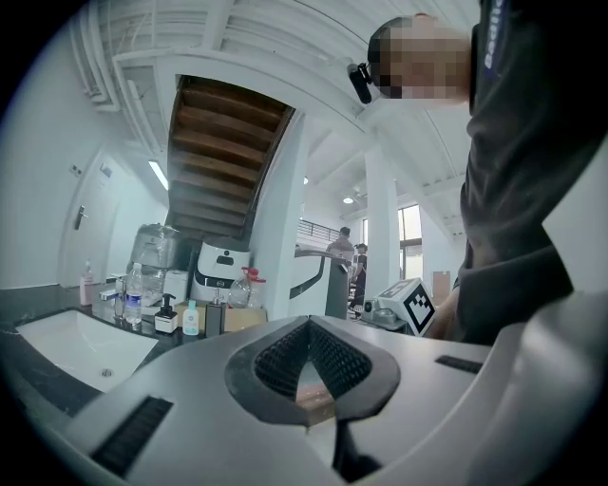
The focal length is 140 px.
How much larger is the depth of the surface at x=256, y=140 than that of the surface at x=201, y=332?
Options: 0.29 metres | 1.04 metres | 0.55 metres | 0.15 metres
Answer: 1.04 metres
How much larger is the depth of the surface at x=226, y=196 than that of the surface at x=265, y=168?
Options: 0.29 metres | 0.45 metres
Answer: 0.29 metres
How much larger is the depth of the surface at x=435, y=246 than that of the surface at x=230, y=156?
Options: 1.98 metres | 2.87 metres
Answer: 2.87 metres
